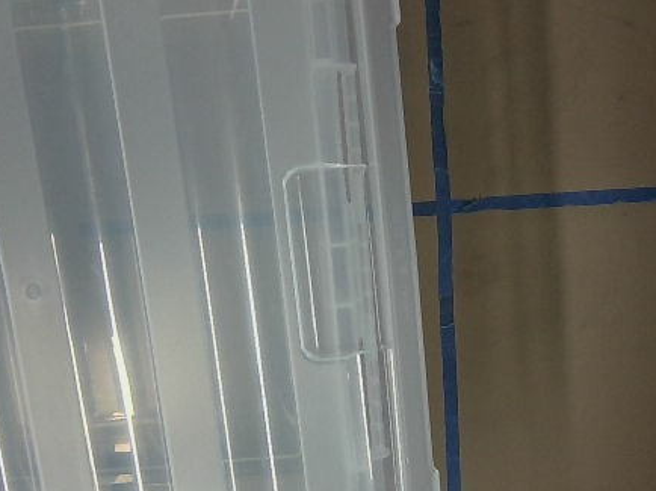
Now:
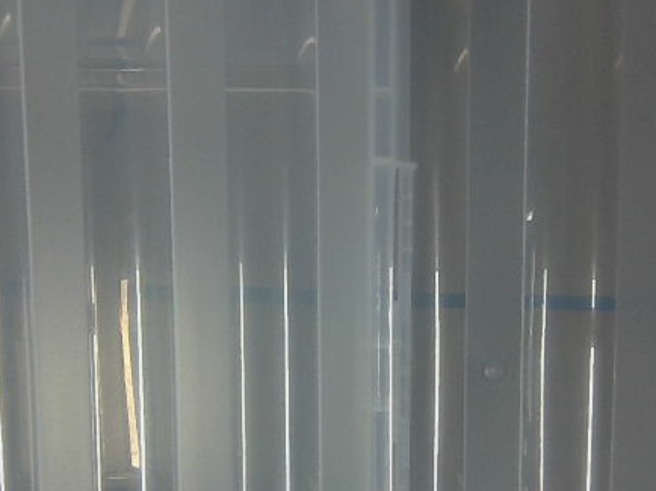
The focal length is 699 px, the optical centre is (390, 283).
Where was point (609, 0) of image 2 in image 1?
out of view
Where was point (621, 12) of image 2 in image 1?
out of view
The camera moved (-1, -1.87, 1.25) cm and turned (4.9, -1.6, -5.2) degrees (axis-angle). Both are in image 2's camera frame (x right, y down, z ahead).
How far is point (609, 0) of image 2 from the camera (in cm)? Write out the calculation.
Same point in image 1: out of view, so can't triangulate
Depth ≈ 45.3 cm
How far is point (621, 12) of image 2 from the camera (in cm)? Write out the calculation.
Same point in image 1: out of view, so can't triangulate
Depth ≈ 45.4 cm
